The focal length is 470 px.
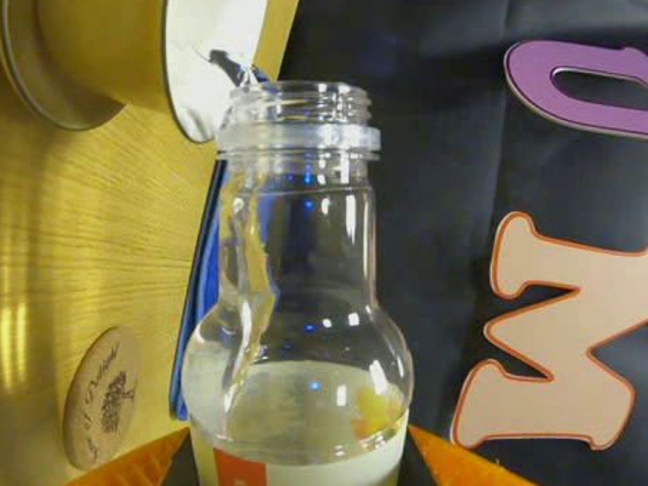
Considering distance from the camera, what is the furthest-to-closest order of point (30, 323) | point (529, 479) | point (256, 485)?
point (529, 479), point (30, 323), point (256, 485)

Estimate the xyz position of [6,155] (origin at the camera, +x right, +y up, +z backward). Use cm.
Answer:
(-11.4, 3.6, -13.3)

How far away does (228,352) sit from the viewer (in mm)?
100

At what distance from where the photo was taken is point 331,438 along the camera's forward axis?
94 mm

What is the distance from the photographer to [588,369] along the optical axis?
57.3 centimetres

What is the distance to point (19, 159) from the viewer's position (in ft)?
0.465

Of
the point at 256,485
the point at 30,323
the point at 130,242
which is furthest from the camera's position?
the point at 130,242

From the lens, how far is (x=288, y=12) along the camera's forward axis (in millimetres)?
578

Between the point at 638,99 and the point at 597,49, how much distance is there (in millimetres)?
117

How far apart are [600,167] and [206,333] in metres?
0.679

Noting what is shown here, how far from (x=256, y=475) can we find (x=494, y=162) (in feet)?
1.986

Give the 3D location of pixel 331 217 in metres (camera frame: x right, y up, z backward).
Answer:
(0.002, 0.006, -0.098)

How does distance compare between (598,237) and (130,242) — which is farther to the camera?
(598,237)

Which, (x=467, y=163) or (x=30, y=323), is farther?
(x=467, y=163)

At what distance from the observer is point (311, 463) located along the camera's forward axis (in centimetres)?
9.2

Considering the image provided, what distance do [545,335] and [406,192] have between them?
303mm

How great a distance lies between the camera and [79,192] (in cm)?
19.0

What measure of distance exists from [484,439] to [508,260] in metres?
0.292

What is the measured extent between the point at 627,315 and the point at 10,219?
29.01 inches

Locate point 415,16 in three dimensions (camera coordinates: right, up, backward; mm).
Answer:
(146, 399, -623)

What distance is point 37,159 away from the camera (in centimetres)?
15.3

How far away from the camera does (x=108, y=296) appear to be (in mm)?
242

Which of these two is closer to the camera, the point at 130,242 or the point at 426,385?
the point at 130,242
